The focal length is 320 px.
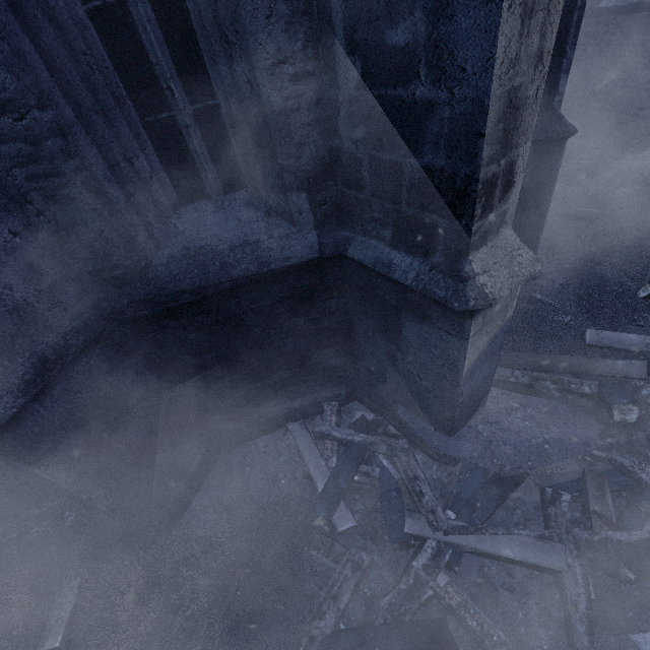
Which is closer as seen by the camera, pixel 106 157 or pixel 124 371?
pixel 106 157

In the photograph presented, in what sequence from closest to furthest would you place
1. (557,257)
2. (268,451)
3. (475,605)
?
(475,605) < (268,451) < (557,257)

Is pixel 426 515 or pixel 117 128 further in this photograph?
pixel 426 515

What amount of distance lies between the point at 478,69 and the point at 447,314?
4.53ft

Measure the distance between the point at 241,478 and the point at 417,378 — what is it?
2.48 metres

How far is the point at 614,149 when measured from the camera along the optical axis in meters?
8.42

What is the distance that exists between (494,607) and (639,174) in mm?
8942

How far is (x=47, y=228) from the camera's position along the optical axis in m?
2.28

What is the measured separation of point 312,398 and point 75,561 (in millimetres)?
2919

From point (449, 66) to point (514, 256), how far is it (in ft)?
3.99

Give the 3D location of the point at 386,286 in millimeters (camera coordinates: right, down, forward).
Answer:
(516, -320, 2730)

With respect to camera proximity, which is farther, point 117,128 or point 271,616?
point 271,616

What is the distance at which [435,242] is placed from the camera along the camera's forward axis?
2223mm

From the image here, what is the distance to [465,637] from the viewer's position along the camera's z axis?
2.60 metres

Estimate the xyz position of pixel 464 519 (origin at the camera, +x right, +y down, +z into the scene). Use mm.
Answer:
(1313, 1828, 3055)

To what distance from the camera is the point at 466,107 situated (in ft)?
5.28

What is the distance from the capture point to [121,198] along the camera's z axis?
2438 mm

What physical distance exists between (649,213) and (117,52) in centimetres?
857

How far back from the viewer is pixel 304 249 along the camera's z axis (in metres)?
2.92

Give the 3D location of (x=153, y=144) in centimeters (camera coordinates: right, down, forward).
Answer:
(-135, -143, 257)

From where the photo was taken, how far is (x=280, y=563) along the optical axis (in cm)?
304

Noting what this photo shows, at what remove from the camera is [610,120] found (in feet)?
33.4

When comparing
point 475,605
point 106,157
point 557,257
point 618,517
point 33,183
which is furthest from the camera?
point 557,257
